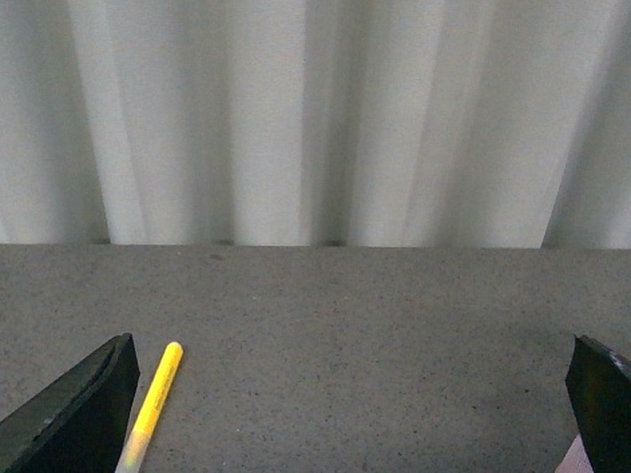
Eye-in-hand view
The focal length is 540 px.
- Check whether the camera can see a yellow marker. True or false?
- true
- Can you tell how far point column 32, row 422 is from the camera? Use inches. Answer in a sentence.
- Point column 32, row 422 sits about 3 inches away.
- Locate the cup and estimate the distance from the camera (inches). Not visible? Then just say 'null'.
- null
